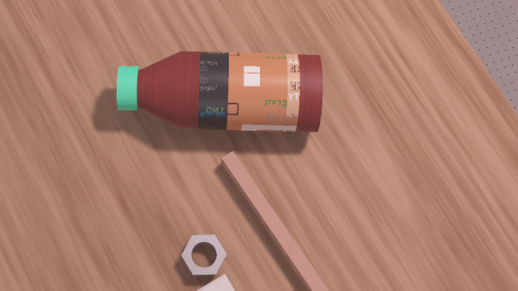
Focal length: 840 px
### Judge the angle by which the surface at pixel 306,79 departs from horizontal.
3 degrees.

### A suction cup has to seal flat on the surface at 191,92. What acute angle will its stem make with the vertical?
20 degrees.

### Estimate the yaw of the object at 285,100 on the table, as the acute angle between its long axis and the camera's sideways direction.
1 degree.

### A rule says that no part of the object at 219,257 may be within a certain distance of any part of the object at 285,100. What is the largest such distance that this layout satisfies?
70 millimetres.

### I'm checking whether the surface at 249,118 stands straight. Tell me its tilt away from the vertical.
30 degrees.

